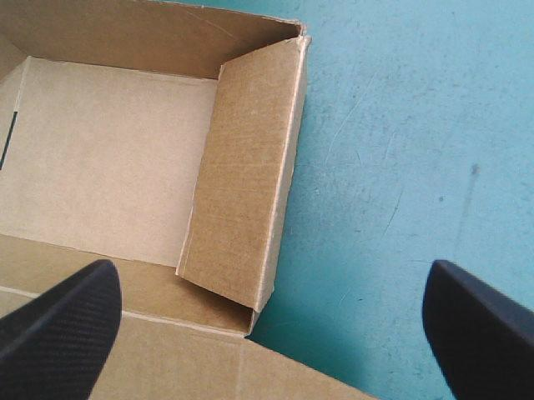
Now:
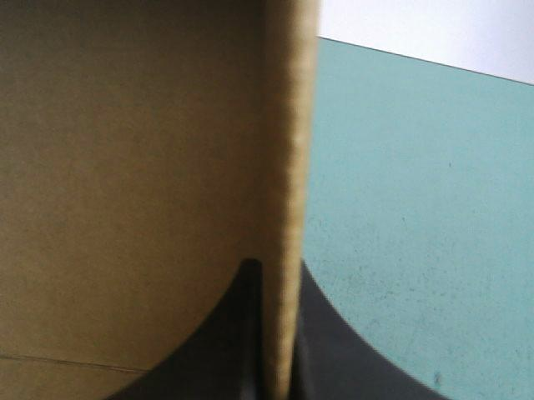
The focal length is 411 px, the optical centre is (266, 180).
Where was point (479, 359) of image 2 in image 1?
[526, 151]
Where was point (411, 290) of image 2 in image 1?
[455, 86]
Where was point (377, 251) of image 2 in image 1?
[419, 49]
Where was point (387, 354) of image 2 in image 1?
[421, 148]
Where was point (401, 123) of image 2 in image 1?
out of view
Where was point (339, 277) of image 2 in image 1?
[374, 78]
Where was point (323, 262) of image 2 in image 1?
[358, 64]
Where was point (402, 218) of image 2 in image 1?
[452, 13]
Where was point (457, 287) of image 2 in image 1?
[510, 80]
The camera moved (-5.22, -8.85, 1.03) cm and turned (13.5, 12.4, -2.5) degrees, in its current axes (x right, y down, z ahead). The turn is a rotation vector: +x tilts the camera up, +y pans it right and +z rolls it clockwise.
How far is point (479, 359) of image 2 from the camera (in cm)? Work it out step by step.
In image 1: (526, 151)
Lens distortion: small
With the camera's turn undone = (526, 151) rotated by (-13.5, -12.4, 2.5) degrees = (416, 255)
Disparity in y = 255 - 359 = -104 px
Pixels from centre = 255 - 180 = 75 px
Depth = (focal length * move down - pixels from centre * move ahead) / disparity = (411 * (-8.85) - 75 * 1.03) / (-104) = (-3637.35 - 77.25) / (-104) = -3714.6 / (-104) = 35.7 cm
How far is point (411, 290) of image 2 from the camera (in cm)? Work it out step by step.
In image 1: (455, 86)
Lens distortion: small
With the camera's turn undone = (455, 86) rotated by (-13.5, -12.4, 2.5) degrees = (354, 193)
Disparity in y = 193 - 290 = -97 px
Pixels from centre = 193 - 180 = 13 px
Depth = (focal length * move down - pixels from centre * move ahead) / disparity = (411 * (-8.85) - 13 * 1.03) / (-97) = (-3637.35 - 13.39) / (-97) = -3650.74 / (-97) = 37.6 cm
